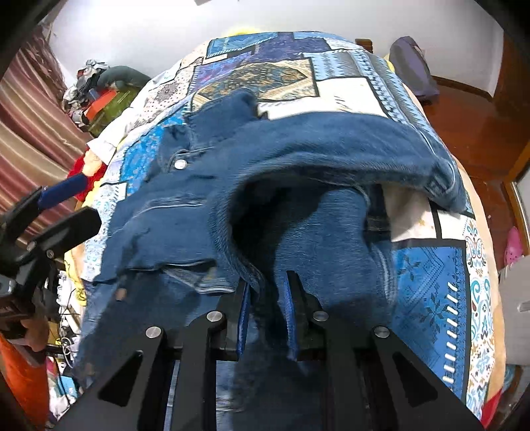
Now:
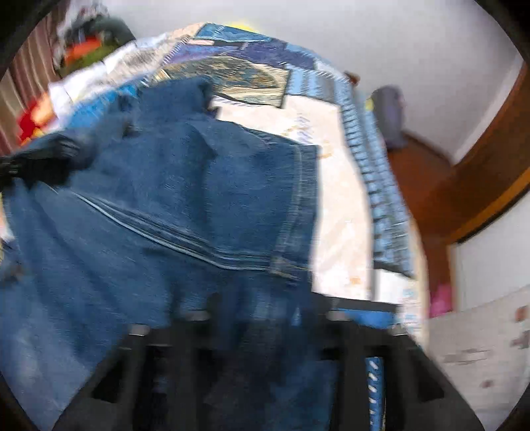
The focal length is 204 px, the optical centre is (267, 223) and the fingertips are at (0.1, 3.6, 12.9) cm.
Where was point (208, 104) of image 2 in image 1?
[257, 111]
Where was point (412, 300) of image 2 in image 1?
[474, 236]
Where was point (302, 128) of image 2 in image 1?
[342, 109]
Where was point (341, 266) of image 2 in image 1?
[407, 213]
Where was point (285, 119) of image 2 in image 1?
[325, 105]
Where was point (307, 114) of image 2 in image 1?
[341, 95]
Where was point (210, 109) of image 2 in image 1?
[259, 115]
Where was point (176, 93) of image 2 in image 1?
[225, 110]
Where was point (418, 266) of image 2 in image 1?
[473, 206]
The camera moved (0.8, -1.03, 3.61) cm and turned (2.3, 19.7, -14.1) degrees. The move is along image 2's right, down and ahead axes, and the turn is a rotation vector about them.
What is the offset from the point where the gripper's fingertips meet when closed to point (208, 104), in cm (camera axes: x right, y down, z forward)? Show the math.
Same point in image 1: (257, 111)
Lens distortion: too large to triangulate
Depth ≈ 21.2 cm
Right of the camera ≈ -7.2 cm
Down from the camera ≈ -14.7 cm
Offset = (right, down, depth) − fingertips = (-7.2, -14.7, 21.2) − (0.1, 3.6, 12.9) = (-7.3, -18.3, 8.3) cm
Would closing now pinch that exact spot? no
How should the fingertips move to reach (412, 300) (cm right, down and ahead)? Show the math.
Same point in image 1: (474, 236)
Lens distortion: too large to triangulate
Depth ≈ 15.1 cm
Right of the camera ≈ 14.2 cm
Down from the camera ≈ 7.5 cm
Offset = (right, down, depth) − fingertips = (14.2, 7.5, 15.1) − (0.1, 3.6, 12.9) = (14.1, 3.9, 2.2) cm
Would closing now pinch that exact spot? no
